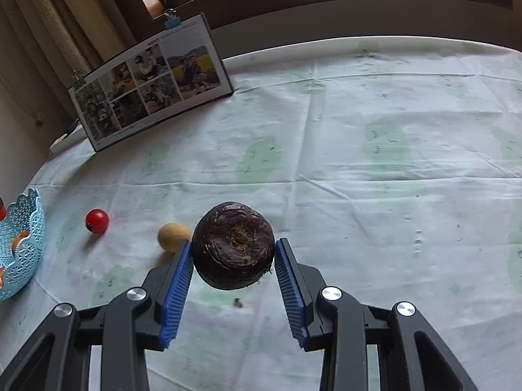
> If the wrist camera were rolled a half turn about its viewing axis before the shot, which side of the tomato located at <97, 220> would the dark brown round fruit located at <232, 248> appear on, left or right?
left
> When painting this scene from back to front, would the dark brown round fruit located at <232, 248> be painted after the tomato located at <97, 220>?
yes
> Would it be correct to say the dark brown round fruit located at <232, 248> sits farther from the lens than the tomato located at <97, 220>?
no
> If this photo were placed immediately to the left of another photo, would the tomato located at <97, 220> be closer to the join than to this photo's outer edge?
no
